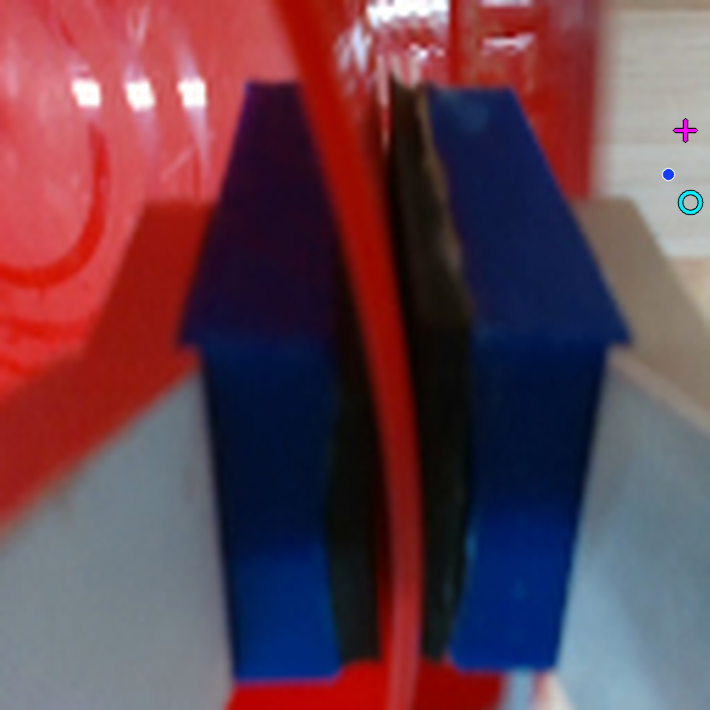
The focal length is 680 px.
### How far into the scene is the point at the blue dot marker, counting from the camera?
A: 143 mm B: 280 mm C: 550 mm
B

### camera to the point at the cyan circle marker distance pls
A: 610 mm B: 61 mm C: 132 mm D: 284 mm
D

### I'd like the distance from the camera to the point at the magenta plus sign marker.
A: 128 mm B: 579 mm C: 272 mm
C

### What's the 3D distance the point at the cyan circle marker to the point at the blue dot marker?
14 mm

